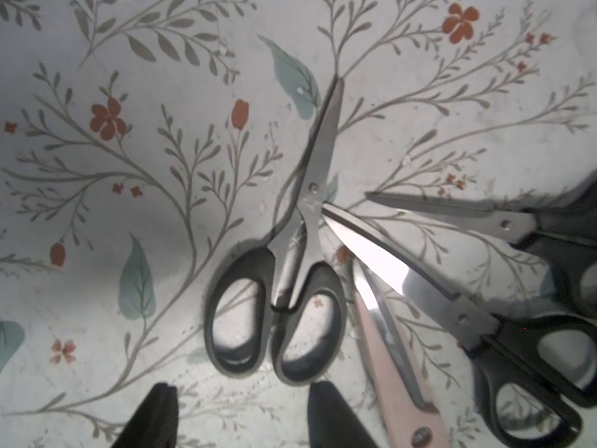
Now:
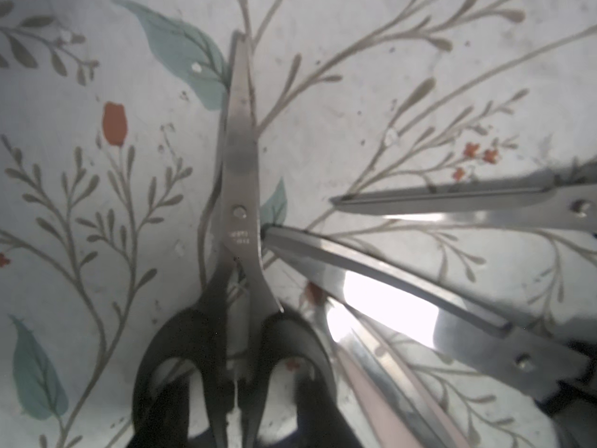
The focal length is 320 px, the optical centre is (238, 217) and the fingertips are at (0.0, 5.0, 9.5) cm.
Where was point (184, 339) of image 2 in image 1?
[255, 268]
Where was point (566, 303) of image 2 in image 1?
[490, 288]
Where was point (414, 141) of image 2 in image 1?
[419, 166]
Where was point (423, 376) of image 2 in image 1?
[401, 324]
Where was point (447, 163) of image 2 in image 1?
[435, 184]
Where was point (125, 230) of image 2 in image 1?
[229, 187]
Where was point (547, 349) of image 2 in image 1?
[477, 313]
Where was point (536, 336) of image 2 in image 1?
[472, 303]
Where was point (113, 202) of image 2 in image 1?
[226, 166]
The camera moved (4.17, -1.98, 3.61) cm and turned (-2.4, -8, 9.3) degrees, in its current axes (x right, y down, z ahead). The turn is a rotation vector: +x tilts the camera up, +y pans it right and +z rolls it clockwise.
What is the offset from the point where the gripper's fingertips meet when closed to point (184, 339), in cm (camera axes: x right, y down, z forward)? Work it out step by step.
In image 1: (255, 268)
Lens distortion: small
With the camera's turn undone = (255, 268) rotated by (2.4, 8, -9.3) degrees = (307, 248)
Shift in x = 307 - 184 = 123 px
Pixels from centre = 307 - 238 = 69 px
Depth = (focal length · move right - pixels from centre · move ahead) / shift = (320 · 4.17 - 69 · 3.61) / 123 = (1334.4 - 249.09) / 123 = 1085.31 / 123 = 8.8 cm
Right of the camera ≈ -1.5 cm
Down from the camera ≈ 3.1 cm
From the fingertips = (right, down, depth) - fingertips = (-1.5, 3.1, 8.8) - (0.0, 5.0, 9.5) = (-1.5, -1.9, -0.7) cm
Is that point where the fingertips would close? no
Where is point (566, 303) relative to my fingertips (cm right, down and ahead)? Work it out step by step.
In image 1: (490, 288)
Lens distortion: small
With the camera's turn undone = (490, 288) rotated by (2.4, 8, -9.3) degrees = (578, 232)
Shift in y = 232 - 303 = -71 px
Pixels from centre = 232 - 217 = 15 px
Depth = (focal length · move down - pixels from centre · move ahead) / shift = (320 · (-1.98) - 15 · 3.61) / (-71) = (-633.6 - 54.15) / (-71) = -687.75 / (-71) = 9.7 cm
Right of the camera = (x - centre x) · depth / focal length = (566 - 238) · 9.7 / 320 = 9.9 cm
Down from the camera = (y - centre y) · depth / focal length = (303 - 217) · 9.7 / 320 = 2.6 cm
From the fingertips = (right, down, depth) - fingertips = (9.9, 2.6, 9.7) - (0.0, 5.0, 9.5) = (9.9, -2.4, 0.2) cm
Is that point where the fingertips would close? no
